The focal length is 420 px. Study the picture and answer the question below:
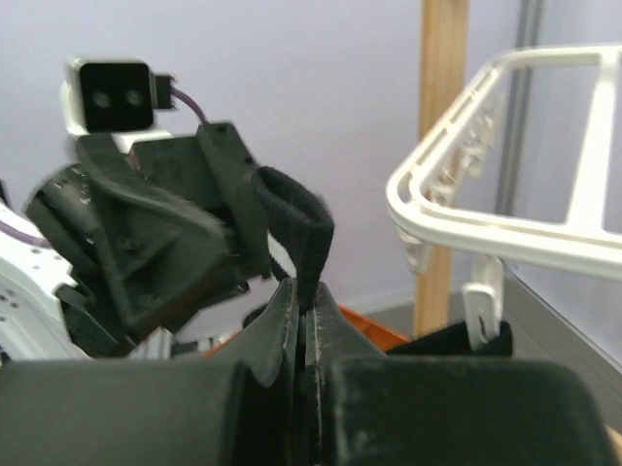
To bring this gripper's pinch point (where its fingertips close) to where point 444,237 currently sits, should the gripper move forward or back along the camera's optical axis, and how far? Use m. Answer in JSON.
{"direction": "forward", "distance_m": 0.050}

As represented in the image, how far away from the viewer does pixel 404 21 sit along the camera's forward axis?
0.679 m

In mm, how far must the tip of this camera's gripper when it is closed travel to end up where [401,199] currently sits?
104

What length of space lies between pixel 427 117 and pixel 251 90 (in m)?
0.354

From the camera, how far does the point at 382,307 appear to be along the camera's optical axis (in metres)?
0.855

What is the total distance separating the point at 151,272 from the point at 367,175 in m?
0.643

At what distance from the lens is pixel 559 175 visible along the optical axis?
73.3 centimetres

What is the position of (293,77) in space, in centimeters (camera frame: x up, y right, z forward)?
(25.3, -2.9, 68.3)

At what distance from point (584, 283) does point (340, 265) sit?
0.440 m

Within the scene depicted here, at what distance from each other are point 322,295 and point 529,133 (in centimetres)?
80.6

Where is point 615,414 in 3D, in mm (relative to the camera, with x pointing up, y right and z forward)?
(-259, 435, 591)

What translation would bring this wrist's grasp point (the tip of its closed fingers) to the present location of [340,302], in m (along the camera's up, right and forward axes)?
(-0.132, 0.068, 0.770)

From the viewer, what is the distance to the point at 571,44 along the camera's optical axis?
65.5 centimetres

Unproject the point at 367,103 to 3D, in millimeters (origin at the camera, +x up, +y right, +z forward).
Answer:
(224, 98, 730)

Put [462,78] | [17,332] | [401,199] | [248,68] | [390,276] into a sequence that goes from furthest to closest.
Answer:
1. [390,276]
2. [248,68]
3. [17,332]
4. [462,78]
5. [401,199]

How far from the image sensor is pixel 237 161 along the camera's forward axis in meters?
0.230

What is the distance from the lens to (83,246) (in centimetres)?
28.1

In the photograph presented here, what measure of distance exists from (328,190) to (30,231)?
50.9 centimetres

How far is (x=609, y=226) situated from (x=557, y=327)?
8.08 inches

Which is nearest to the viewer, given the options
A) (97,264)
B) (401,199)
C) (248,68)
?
(401,199)

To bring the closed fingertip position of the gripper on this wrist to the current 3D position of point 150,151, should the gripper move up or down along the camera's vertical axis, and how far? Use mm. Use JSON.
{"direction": "up", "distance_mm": 64}

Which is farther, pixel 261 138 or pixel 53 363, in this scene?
pixel 261 138

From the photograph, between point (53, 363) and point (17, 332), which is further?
point (17, 332)

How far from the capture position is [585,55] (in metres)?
0.364

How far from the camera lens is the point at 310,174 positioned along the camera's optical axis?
76.8 cm

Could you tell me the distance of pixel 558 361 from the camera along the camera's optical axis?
0.681 meters

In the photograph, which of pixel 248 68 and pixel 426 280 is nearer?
pixel 426 280
